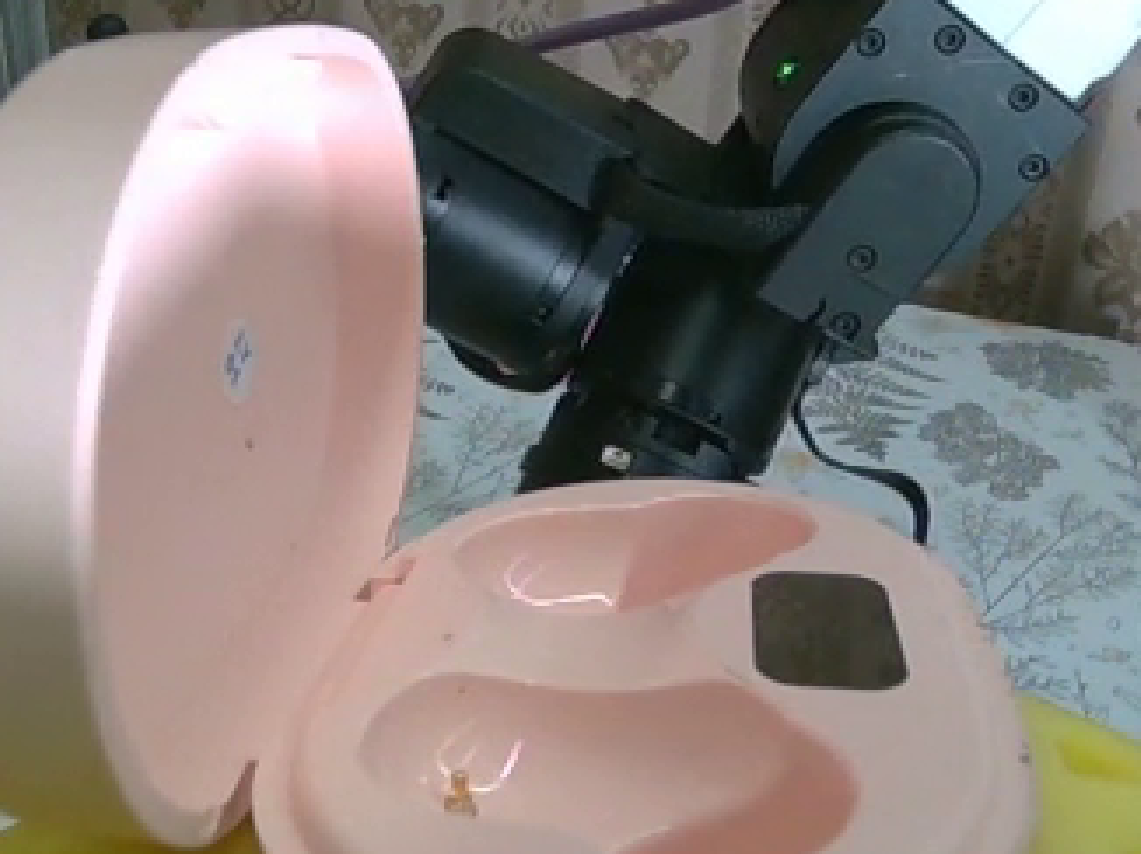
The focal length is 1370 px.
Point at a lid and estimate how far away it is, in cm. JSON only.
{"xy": [159, 390], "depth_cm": 6.6}
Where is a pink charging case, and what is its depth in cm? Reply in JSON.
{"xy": [635, 789], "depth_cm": 6.9}
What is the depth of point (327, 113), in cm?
8.7
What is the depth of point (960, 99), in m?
0.305
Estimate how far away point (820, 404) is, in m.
0.606
